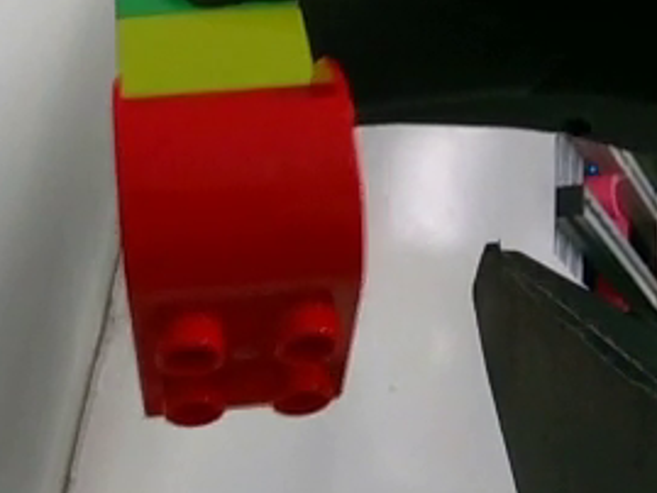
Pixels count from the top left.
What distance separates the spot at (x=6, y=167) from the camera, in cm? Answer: Estimated at 34.2 cm.
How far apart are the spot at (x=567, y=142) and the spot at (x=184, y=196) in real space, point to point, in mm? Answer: Straight line: 853 mm.
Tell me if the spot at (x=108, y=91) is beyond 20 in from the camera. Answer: no
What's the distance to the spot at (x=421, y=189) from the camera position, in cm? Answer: I'd estimate 63.9 cm.
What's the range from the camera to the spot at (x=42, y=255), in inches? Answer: The camera is 14.0 in from the spot at (x=42, y=255).
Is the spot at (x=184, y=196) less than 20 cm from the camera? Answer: yes
